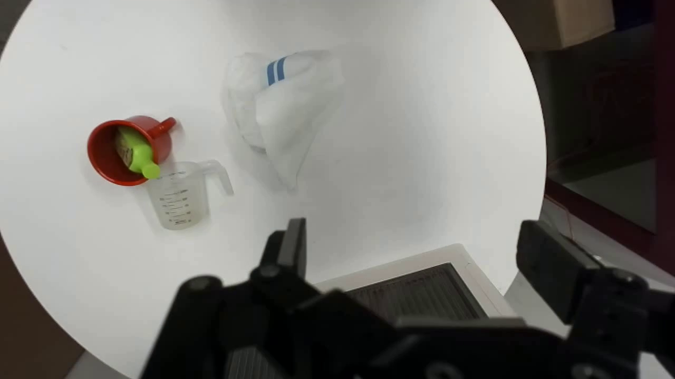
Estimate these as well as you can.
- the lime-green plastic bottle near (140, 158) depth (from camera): 20.8 in
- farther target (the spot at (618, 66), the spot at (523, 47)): the spot at (618, 66)
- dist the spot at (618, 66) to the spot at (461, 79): 43.8 in
